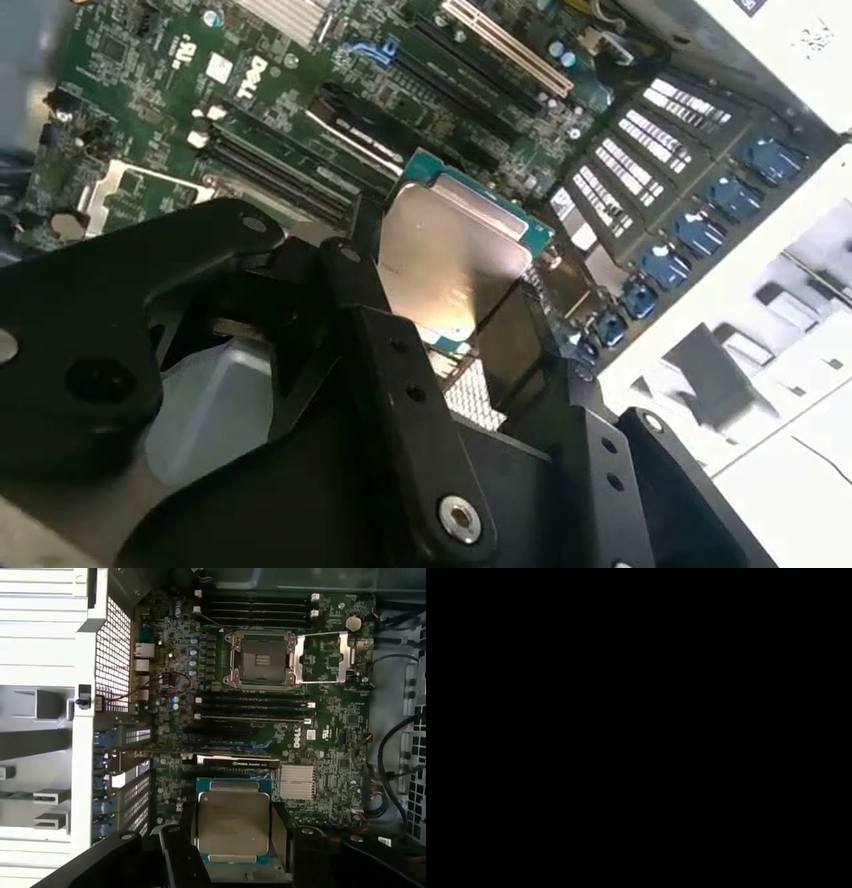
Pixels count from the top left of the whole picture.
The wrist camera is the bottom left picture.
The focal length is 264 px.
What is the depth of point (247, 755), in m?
0.283
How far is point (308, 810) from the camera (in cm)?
35.2
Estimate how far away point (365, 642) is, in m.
0.342
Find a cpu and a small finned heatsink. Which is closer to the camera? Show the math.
Cpu: pixel (233, 824), depth ~ 15.7 cm
Small finned heatsink: pixel (296, 781), depth ~ 34.6 cm
Compare the depths: 15.7 < 34.6
Answer: cpu
